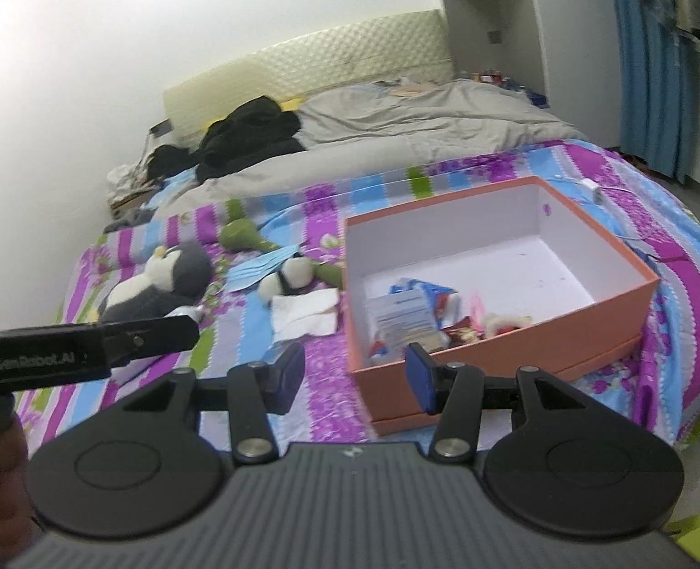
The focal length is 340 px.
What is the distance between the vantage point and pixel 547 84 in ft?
4.781

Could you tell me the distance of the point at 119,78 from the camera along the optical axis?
1.600 meters

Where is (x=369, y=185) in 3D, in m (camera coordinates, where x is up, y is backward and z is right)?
(0.245, -0.812, 0.049)

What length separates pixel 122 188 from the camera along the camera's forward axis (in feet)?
5.519

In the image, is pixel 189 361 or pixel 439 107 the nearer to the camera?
pixel 189 361

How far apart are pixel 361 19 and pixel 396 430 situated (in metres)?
2.214

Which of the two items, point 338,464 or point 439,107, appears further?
point 439,107

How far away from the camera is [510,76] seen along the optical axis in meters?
1.775

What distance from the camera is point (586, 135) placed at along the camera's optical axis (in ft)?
5.405

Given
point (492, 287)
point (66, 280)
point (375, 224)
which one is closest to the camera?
point (492, 287)

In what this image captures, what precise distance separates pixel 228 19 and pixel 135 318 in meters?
2.019

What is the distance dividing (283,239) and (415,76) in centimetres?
164.9

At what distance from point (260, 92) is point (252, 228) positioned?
1488 millimetres

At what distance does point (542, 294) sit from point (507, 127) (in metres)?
0.604

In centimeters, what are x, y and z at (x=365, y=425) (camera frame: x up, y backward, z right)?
(-16.2, -36.4, 1.8)

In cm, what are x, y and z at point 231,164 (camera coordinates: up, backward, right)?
(43.7, -112.8, -43.5)

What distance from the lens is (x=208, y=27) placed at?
1549 mm

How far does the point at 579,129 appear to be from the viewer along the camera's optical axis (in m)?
1.624

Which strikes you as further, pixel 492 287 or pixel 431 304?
pixel 492 287

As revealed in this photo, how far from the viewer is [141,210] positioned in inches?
47.29

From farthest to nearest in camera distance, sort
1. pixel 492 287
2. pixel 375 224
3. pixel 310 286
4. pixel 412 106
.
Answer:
pixel 412 106, pixel 310 286, pixel 375 224, pixel 492 287

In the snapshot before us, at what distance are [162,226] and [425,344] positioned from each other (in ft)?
2.821

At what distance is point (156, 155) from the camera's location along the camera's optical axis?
5.898 feet
